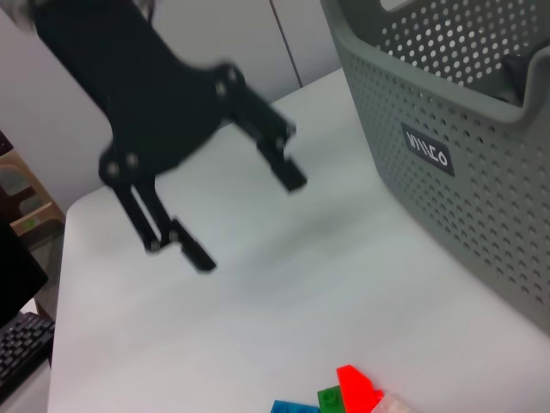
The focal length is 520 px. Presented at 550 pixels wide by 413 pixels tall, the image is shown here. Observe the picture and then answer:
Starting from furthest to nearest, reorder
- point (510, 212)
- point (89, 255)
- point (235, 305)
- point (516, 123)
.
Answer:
point (89, 255) > point (235, 305) > point (510, 212) > point (516, 123)

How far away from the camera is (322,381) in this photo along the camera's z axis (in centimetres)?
34.0

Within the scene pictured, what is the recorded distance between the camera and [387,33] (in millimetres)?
459

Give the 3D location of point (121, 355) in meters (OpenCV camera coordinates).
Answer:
(-0.132, 0.121, 0.436)

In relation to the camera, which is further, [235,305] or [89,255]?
[89,255]

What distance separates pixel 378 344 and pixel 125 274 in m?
0.285

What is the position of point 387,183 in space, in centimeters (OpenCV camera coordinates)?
(9.3, -2.3, 45.4)

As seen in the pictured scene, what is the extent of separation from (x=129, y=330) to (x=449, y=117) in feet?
1.065

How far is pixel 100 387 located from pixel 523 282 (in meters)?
0.320

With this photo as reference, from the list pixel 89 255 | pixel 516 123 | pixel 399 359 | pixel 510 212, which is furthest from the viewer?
pixel 89 255

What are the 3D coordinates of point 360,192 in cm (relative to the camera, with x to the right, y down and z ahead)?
(7.5, -1.6, 48.6)

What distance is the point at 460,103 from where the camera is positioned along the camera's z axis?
249 millimetres

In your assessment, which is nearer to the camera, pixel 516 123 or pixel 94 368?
pixel 516 123

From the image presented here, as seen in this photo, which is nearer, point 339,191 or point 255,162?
point 339,191

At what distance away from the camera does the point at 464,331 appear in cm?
33.1

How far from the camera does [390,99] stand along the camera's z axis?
338 millimetres

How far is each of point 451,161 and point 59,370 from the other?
36.5 centimetres

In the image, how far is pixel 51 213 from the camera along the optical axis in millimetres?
2319

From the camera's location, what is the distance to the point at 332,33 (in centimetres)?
38.7

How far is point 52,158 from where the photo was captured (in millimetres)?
720

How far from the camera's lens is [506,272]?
0.304m

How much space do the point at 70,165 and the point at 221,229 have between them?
319 millimetres

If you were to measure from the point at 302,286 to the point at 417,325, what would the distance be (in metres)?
0.102
